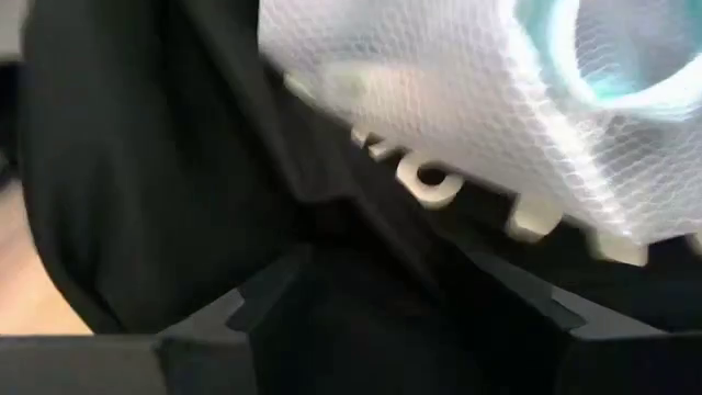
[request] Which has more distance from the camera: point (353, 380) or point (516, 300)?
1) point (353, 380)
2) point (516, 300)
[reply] 1
